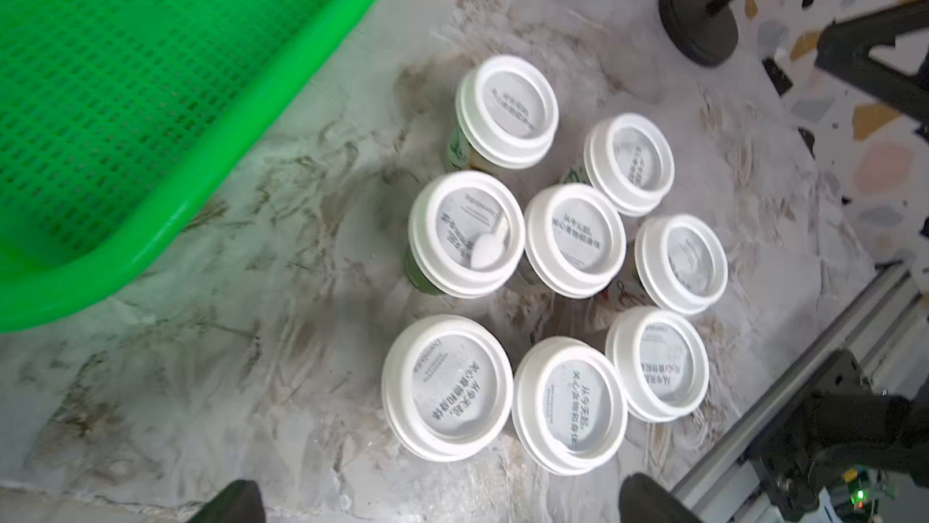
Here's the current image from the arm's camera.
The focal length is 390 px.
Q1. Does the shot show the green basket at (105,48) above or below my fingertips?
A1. above

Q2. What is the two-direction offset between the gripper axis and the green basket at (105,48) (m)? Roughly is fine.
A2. left by 0.21 m / up by 0.10 m

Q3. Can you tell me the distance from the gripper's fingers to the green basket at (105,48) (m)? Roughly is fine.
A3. 0.32 m

